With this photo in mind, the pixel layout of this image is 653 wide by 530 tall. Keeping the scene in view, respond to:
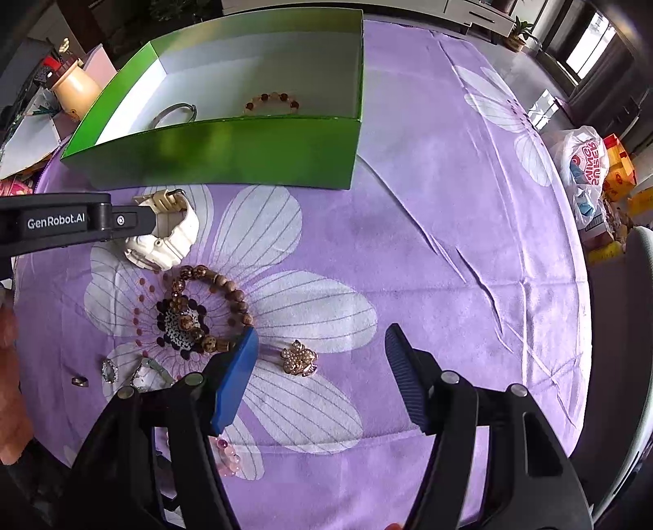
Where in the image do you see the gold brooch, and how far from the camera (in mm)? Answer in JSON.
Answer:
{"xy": [298, 359], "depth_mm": 143}

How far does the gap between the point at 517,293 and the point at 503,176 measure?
114 mm

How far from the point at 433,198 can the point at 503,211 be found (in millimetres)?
74

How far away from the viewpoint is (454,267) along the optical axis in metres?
0.17

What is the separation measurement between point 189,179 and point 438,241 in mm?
203

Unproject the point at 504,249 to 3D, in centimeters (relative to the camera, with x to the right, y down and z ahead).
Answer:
(15.2, -1.3, 17.1)

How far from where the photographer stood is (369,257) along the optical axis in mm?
170

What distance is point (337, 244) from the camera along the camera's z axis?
0.17 meters

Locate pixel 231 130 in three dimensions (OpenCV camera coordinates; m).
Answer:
(-0.052, -0.076, 0.121)

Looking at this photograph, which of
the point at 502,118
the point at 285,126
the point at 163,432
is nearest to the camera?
the point at 285,126

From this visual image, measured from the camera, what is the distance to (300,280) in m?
0.17

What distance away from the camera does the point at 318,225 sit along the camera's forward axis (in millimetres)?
176

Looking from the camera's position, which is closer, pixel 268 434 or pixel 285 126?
pixel 285 126

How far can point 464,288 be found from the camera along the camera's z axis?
0.16 metres

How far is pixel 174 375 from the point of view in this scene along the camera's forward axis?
151 millimetres

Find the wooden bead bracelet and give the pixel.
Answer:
[212, 309]

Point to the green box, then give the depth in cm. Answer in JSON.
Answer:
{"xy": [229, 150], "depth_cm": 14.0}

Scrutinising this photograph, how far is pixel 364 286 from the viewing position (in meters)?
0.17

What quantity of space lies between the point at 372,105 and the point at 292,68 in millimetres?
106
